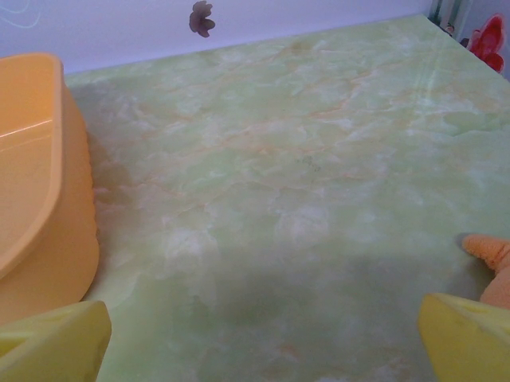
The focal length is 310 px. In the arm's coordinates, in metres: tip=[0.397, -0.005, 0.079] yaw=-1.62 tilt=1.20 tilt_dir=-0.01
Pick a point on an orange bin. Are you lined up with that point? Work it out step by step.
Orange bin: pixel (49, 242)
Going straight down, the gripper lands at: (279, 371)
Error right in the image ~ -0.094 m
Error up in the image ~ 0.039 m
Image right, in the arm's axes = (cos(yaw), sin(yaw)) = (cos(-1.62), sin(-1.62)) = (-0.049, -0.999)
Image up, in the arm's axes = (-sin(yaw), cos(yaw)) = (0.999, -0.049)
Move = error right * image right + error up * image up = -0.094 * (-0.049, -0.999) + 0.039 * (0.999, -0.049) = (0.044, 0.092) m
New position = tip + move = (0.397, -0.005) + (0.044, 0.092) = (0.441, 0.087) m
Length of the move = sqrt(0.044**2 + 0.092**2) = 0.102 m
Lined up (within 0.02 m)? 0.102 >= 0.02, so no
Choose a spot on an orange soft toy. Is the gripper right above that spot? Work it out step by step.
Orange soft toy: pixel (489, 248)
Going straight down, the gripper lands at: (279, 371)
Error right in the image ~ 0.112 m
Error up in the image ~ 0.048 m
Image right, in the arm's axes = (cos(yaw), sin(yaw)) = (cos(-1.62), sin(-1.62)) = (-0.049, -0.999)
Image up, in the arm's axes = (-sin(yaw), cos(yaw)) = (0.999, -0.049)
Move = error right * image right + error up * image up = 0.112 * (-0.049, -0.999) + 0.048 * (0.999, -0.049) = (0.042, -0.114) m
New position = tip + move = (0.397, -0.005) + (0.042, -0.114) = (0.439, -0.119) m
Length of the move = sqrt(0.042**2 + (-0.114)**2) = 0.121 m
Lined up (within 0.02 m)? 0.121 >= 0.02, so no
